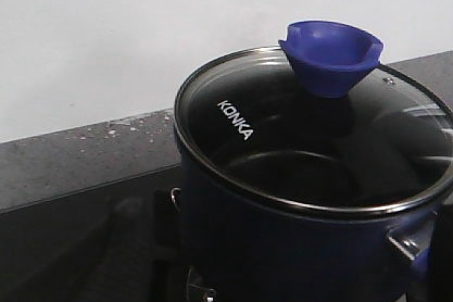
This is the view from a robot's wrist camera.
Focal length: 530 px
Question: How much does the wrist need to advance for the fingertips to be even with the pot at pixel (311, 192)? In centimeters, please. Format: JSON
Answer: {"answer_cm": 11.7}

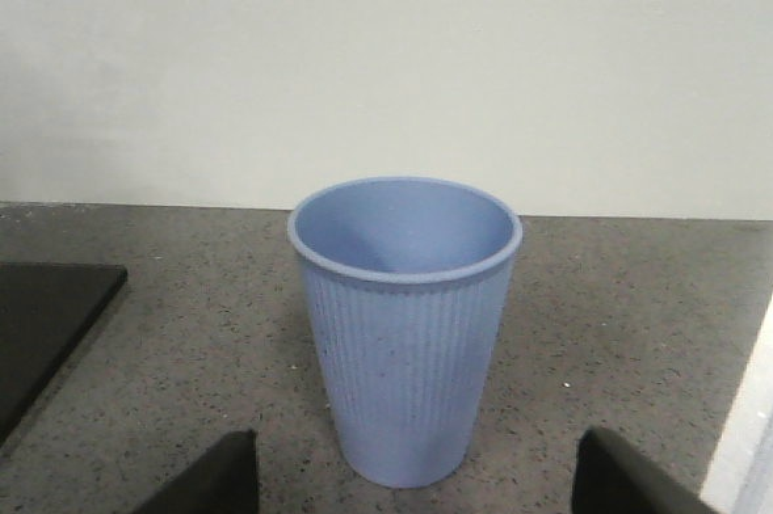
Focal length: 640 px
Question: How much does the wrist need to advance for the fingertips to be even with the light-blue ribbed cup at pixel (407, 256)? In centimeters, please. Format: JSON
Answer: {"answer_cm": 14.5}

